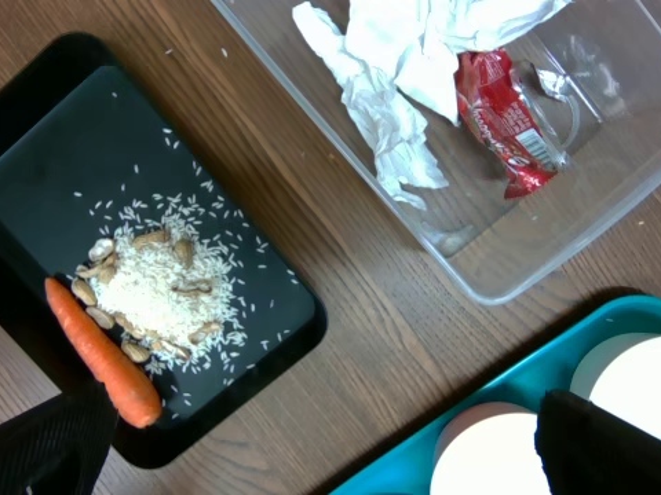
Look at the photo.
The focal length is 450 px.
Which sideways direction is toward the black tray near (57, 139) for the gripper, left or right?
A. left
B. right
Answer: A
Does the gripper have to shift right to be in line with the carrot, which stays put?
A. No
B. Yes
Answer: A
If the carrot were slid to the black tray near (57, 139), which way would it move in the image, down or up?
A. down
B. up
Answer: B
